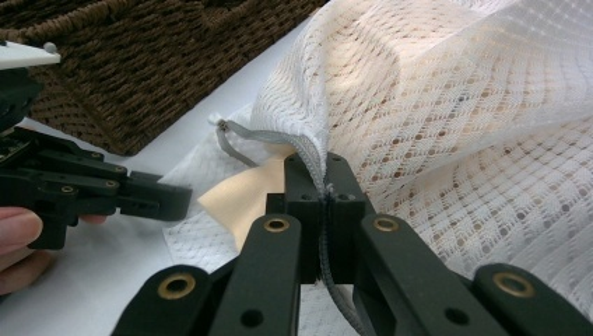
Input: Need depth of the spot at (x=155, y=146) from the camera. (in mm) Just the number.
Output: 295
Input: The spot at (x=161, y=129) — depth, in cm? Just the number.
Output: 30.6
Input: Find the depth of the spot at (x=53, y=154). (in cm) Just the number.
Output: 18.4
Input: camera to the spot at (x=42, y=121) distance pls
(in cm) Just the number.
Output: 37.0
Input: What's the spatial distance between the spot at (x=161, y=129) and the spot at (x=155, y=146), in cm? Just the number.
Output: 2.1
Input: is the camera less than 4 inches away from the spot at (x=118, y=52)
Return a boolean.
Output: false
